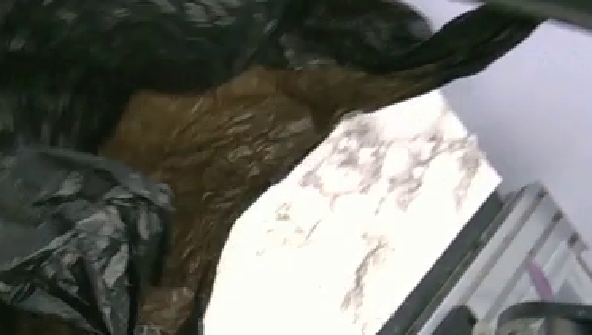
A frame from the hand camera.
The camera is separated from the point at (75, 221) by 13.1 centimeters.
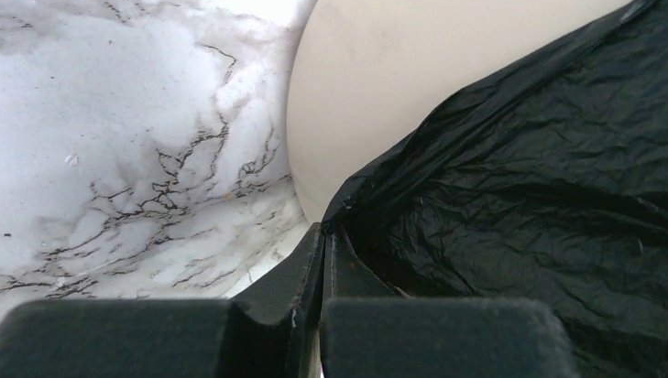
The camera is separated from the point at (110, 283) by 15.1 centimeters.
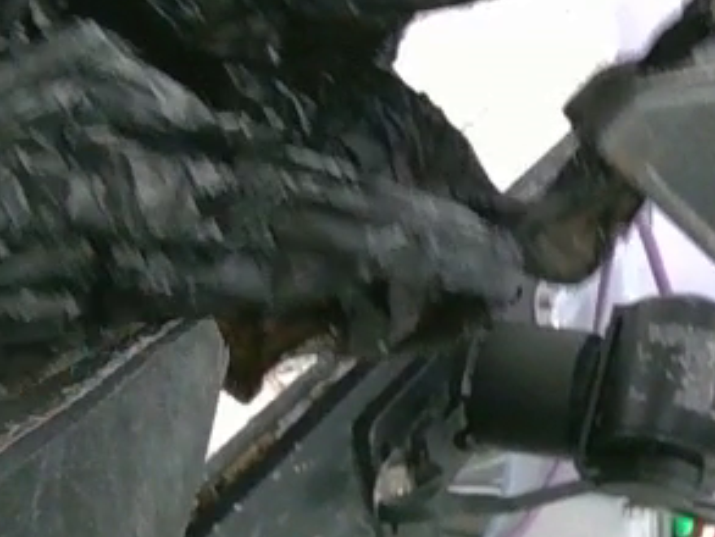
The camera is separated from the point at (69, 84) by 15.7 centimeters.
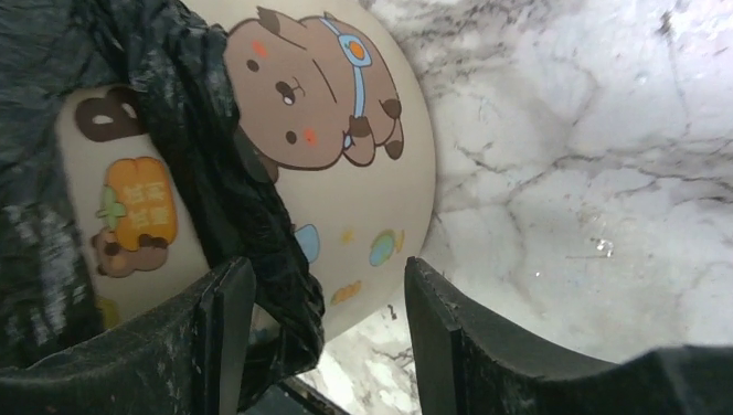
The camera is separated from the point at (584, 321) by 20.9 centimeters.
